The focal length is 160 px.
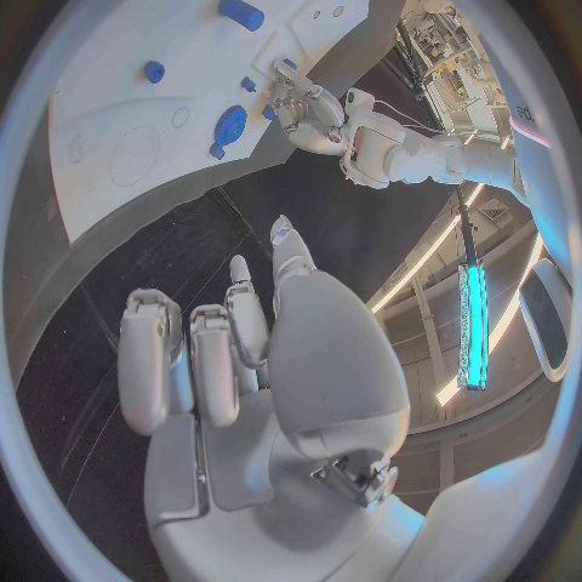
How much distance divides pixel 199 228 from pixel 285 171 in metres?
0.555

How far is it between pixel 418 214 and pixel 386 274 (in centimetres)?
51.3

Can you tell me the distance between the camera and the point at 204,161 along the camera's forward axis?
23.8 centimetres

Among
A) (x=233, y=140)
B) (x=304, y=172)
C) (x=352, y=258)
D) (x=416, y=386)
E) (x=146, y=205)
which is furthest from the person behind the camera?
(x=416, y=386)

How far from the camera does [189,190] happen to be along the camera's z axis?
0.888ft

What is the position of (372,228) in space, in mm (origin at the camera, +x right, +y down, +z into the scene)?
(648, -371, 1076)

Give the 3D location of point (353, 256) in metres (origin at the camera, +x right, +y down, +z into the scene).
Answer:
(0.516, -0.210, 1.165)

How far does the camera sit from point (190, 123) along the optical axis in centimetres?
14.5

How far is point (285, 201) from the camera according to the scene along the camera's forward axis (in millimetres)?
963

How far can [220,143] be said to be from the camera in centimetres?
21.3

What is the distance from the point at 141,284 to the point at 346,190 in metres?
1.195

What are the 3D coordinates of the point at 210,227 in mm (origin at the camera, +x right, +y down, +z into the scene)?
(-388, -264, 770)

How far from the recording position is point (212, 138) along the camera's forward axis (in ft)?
0.678

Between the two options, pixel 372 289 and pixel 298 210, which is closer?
pixel 298 210

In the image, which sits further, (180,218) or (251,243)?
(251,243)

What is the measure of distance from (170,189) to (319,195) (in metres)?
0.920

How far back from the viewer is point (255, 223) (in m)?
0.998

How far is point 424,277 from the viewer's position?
93.97 inches

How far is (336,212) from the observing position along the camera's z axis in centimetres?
101.4

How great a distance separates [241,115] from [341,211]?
953 mm

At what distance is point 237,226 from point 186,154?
2.411ft

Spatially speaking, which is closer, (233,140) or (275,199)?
(233,140)

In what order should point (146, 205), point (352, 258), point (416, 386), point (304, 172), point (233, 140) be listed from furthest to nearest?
point (416, 386) > point (352, 258) > point (304, 172) > point (233, 140) > point (146, 205)
